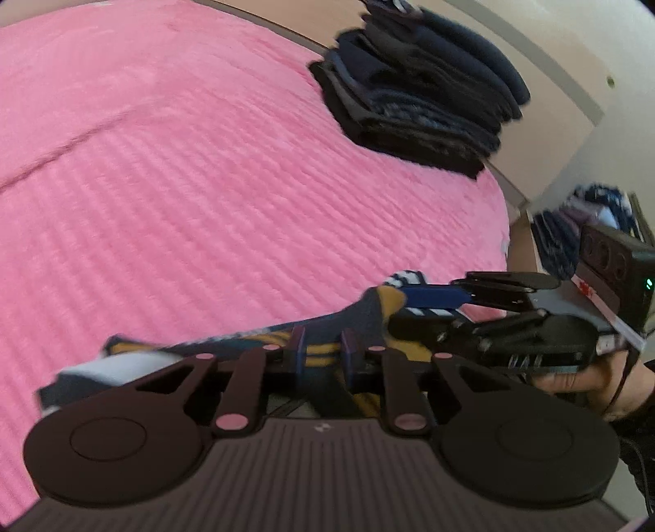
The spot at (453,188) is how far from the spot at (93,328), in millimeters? about 527 millimeters
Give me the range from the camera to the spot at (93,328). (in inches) about 5.6 inches
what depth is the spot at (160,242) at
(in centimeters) about 19.7 centimeters
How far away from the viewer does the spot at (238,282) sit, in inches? about 8.2 inches
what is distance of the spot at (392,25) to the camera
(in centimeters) about 37.0 centimeters
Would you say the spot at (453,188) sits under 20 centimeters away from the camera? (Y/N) N
